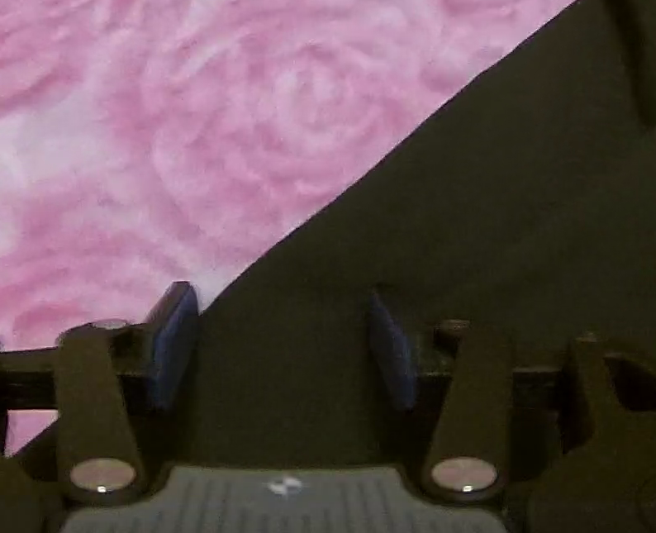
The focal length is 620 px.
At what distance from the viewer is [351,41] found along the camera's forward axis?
21.2 centimetres

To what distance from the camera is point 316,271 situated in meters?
0.158

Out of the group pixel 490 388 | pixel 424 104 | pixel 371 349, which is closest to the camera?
pixel 490 388

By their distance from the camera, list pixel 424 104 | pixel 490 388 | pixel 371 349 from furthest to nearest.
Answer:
pixel 424 104
pixel 371 349
pixel 490 388

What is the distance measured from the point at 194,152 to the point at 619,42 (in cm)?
15.2

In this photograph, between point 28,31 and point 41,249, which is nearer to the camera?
point 41,249

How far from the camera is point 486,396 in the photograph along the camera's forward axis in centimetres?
8.4

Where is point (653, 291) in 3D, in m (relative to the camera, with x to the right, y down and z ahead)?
(0.088, 0.010, 0.151)

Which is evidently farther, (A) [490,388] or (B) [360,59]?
(B) [360,59]

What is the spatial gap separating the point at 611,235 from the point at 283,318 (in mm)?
91

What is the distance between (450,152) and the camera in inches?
6.89

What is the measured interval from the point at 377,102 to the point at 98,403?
0.149 metres

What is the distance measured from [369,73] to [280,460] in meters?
0.132

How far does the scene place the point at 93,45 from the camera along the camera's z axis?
0.213 metres

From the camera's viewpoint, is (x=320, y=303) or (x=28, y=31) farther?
(x=28, y=31)

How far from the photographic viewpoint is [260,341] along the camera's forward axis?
0.498 feet

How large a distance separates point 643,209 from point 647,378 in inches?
3.52

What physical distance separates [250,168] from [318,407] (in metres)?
0.079

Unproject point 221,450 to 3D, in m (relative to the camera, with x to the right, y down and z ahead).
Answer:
(-0.025, 0.045, 0.143)

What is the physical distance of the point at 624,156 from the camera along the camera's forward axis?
0.558ft

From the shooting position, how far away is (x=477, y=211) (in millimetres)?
165

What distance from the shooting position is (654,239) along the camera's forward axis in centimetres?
15.7

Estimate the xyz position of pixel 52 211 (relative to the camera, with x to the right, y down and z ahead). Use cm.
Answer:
(-8.6, -1.5, 18.1)
